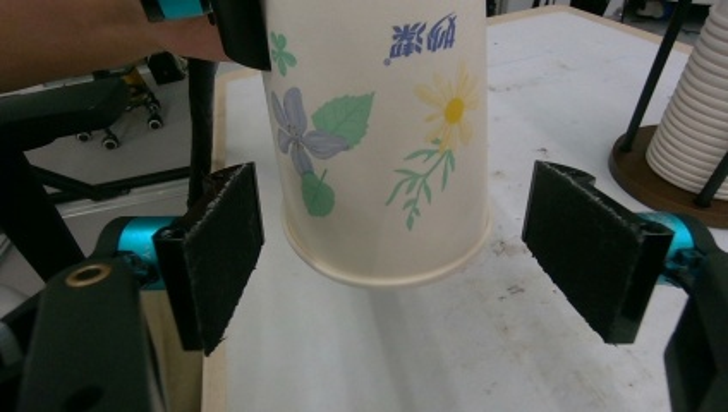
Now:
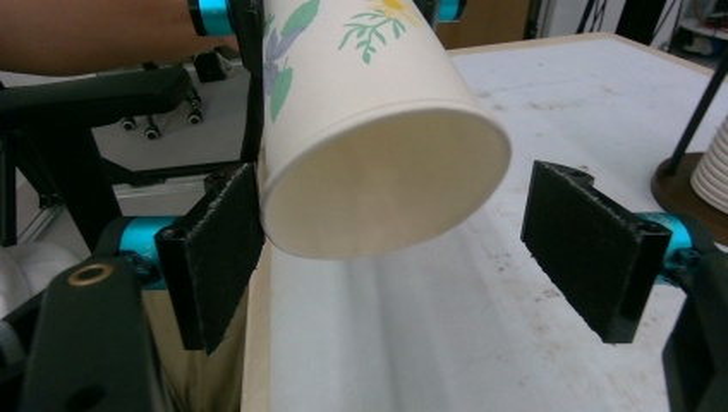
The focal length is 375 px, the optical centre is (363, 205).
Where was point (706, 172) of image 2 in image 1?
[659, 146]
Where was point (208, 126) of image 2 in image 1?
[170, 129]
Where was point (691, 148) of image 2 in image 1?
[645, 121]
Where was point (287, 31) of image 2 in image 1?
moved
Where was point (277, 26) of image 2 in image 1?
moved
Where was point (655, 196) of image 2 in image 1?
[612, 175]
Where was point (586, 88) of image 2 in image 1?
[541, 65]
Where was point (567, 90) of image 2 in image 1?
[523, 68]
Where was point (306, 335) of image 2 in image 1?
[266, 362]
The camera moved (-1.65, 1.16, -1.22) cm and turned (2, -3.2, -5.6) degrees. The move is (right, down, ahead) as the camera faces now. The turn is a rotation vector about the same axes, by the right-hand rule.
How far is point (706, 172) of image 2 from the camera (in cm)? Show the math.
Same point in image 1: (659, 146)
Lens distortion: small
With the camera's turn undone = (659, 146) rotated by (-2, 3.2, 5.6) degrees = (697, 188)
Shift in y = 188 − 172 = 16 px
Pixels from centre = 188 − 205 = -17 px
Depth = (focal length × move down − pixels from centre × move ahead) ÷ shift = (375 × 1.16 − (-17) × (-1.22)) ÷ 16 = (435 − 20.74) ÷ 16 = 414.26 ÷ 16 = 25.9 cm
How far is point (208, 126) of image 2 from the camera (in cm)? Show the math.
Same point in image 1: (170, 129)
Lens distortion: small
With the camera's turn undone = (170, 129) rotated by (-2, 3.2, 5.6) degrees = (204, 127)
Shift in x = 204 − 208 = -4 px, too small to triangulate
Depth by eye ≈ 194.9 cm
